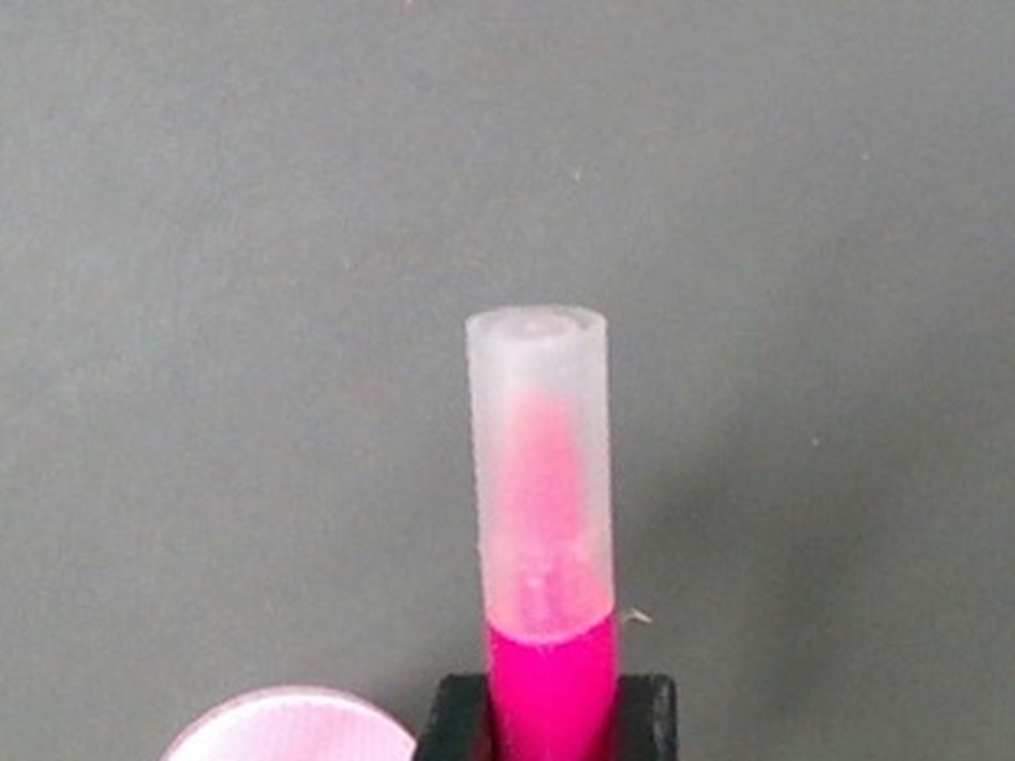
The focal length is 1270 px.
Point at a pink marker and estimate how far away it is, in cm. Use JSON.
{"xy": [538, 356], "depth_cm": 13.8}
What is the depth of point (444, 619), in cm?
34.4
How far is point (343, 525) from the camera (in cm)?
33.9
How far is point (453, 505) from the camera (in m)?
0.344
